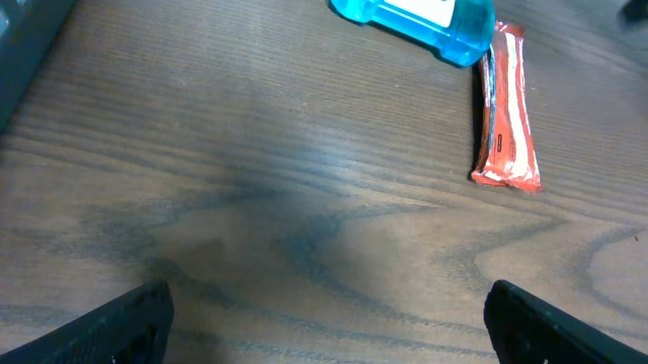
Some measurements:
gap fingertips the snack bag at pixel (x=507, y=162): 199 millimetres.
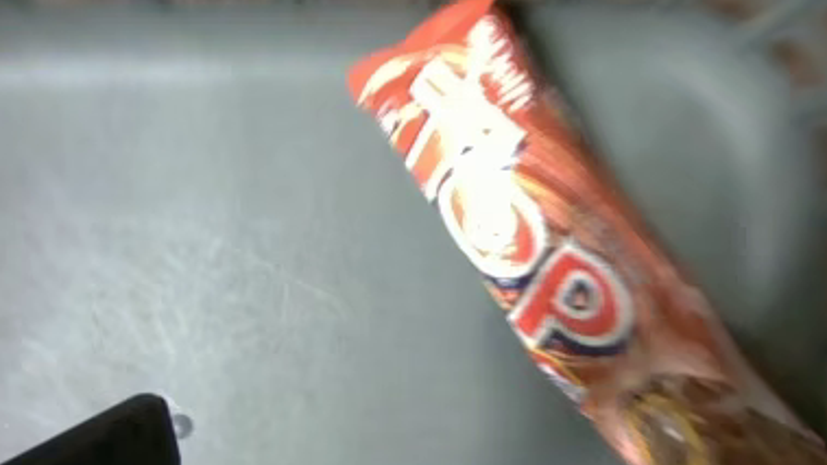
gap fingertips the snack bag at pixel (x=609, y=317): 102 millimetres.
